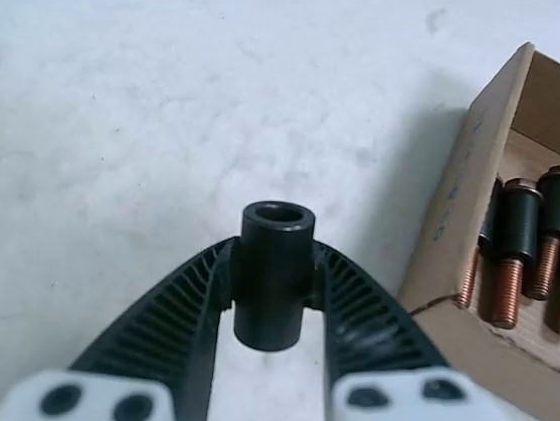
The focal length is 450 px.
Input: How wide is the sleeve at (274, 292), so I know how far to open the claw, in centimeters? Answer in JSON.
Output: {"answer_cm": 2.0}
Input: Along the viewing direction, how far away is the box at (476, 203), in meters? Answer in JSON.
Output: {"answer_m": 0.174}
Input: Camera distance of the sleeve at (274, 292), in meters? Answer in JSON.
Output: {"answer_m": 0.121}
